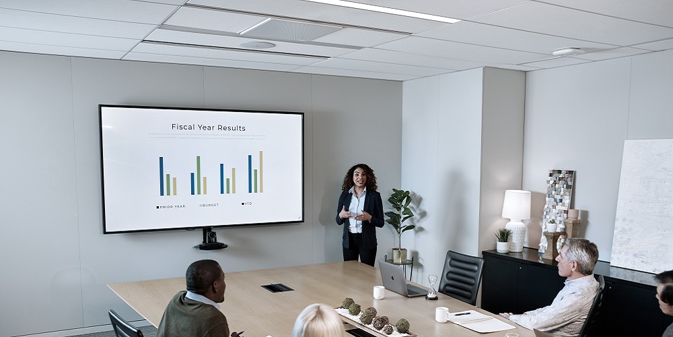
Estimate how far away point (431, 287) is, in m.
3.697
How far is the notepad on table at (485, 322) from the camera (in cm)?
319.7
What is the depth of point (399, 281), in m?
3.852
